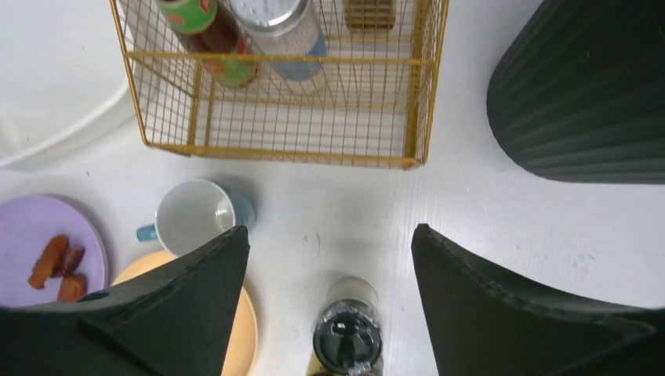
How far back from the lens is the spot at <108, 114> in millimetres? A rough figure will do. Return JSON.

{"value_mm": 376}

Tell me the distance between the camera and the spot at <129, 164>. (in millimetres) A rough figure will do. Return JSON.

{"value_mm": 441}

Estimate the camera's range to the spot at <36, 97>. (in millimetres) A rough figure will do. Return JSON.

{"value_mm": 455}

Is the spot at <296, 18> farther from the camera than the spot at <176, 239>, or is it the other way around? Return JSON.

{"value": "spot at <176, 239>"}

